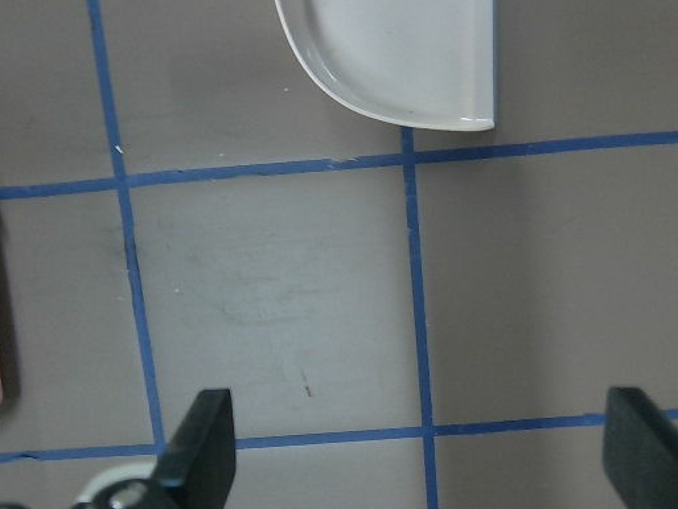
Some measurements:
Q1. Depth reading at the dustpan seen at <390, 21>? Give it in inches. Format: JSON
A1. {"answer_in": 19.1}

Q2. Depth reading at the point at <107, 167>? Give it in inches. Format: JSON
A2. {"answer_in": 20.6}

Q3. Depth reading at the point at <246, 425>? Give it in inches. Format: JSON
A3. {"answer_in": 21.7}

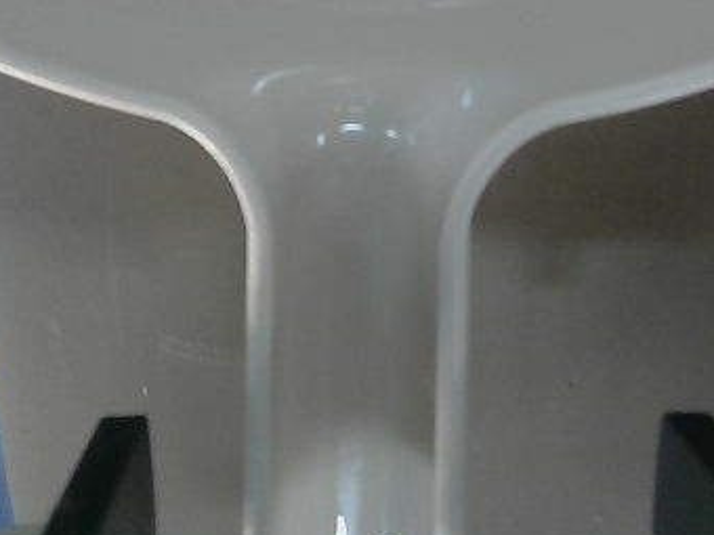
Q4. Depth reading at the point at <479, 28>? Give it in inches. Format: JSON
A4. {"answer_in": 6.6}

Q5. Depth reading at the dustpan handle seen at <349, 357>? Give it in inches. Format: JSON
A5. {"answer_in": 6.1}

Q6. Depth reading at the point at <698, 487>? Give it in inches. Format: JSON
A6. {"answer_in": 5.1}

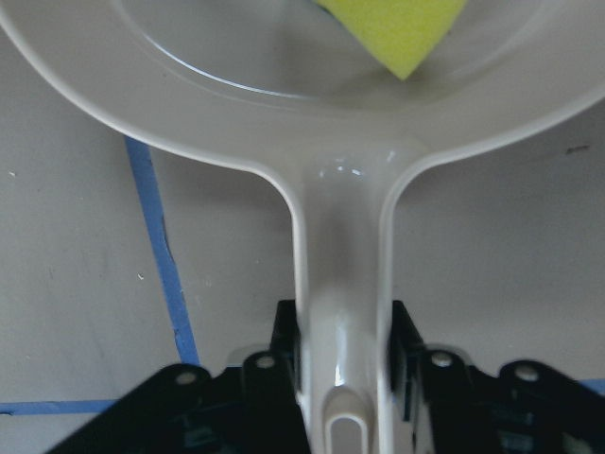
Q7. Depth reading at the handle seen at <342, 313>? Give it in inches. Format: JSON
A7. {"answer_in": 6.1}

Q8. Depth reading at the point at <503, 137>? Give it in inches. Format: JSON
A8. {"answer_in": 5.3}

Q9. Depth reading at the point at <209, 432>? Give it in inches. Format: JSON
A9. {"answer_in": 3.8}

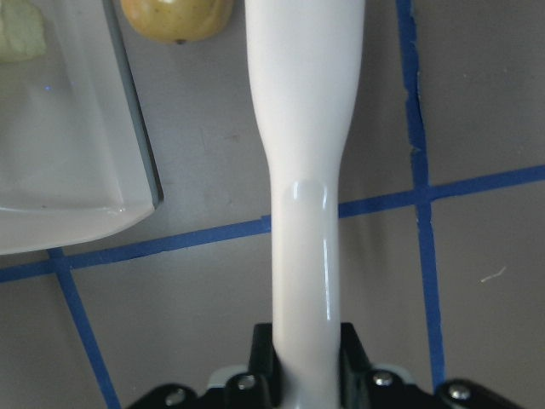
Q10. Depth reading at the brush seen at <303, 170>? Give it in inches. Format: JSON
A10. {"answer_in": 5.5}

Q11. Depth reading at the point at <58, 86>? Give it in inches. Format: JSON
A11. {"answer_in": 8.9}

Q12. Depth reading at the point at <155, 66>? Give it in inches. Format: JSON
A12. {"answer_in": 8.8}

